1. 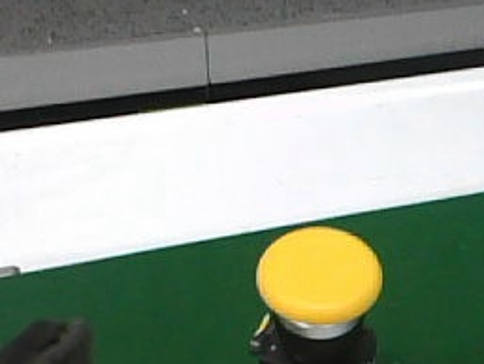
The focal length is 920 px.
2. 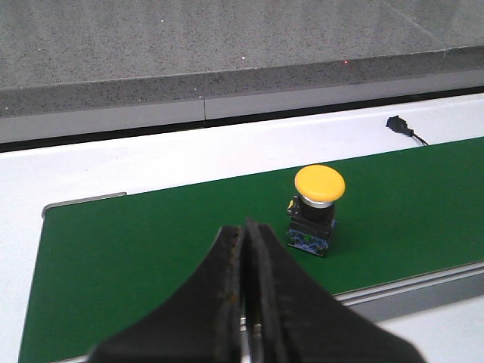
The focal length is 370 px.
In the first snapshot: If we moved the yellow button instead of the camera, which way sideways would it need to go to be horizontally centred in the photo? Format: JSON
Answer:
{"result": "left"}
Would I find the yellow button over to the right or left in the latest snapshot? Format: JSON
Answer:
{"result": "right"}
